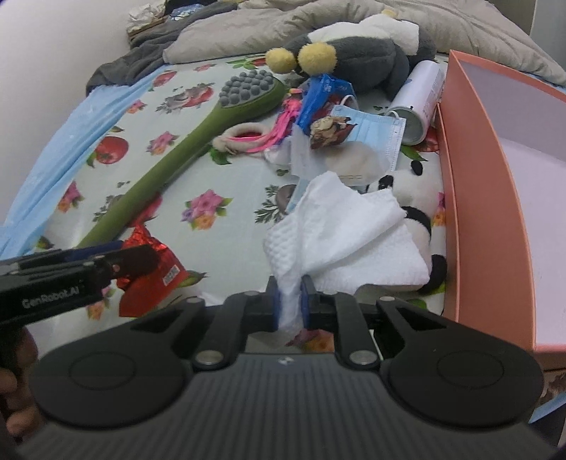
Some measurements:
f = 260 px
At what distance from the camera does pixel (207, 241) appear? No need to be exact. about 0.26 meters
What is the depth value of pixel (252, 277)? No need to be exact. about 0.24 meters
Tell me by how much pixel (264, 36) is farther from the camera than pixel (276, 183). No need to be exact. about 0.21 meters
Guess how far pixel (399, 238) is from the lens. No need to be exact. about 0.15 meters
Depth estimate for pixel (351, 165), please. No need to be exact. about 0.24 meters
Please give distance of pixel (94, 80) from pixel (351, 165). No need to be exact. about 1.00 meters
What's the depth of pixel (94, 80) in this frame? No need to be exact. about 0.67 meters
